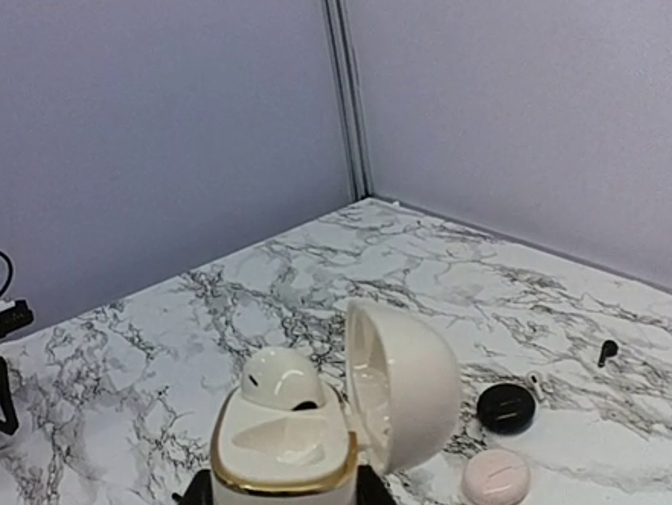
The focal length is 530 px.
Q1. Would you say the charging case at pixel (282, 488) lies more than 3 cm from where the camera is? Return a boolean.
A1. True

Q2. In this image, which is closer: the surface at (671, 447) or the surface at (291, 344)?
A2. surface at (671, 447)

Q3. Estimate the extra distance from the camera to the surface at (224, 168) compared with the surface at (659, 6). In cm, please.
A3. 38.0

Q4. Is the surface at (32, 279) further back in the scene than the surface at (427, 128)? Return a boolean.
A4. False

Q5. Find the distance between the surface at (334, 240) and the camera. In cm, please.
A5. 78.4

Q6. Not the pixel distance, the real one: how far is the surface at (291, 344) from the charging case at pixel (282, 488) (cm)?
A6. 49.6

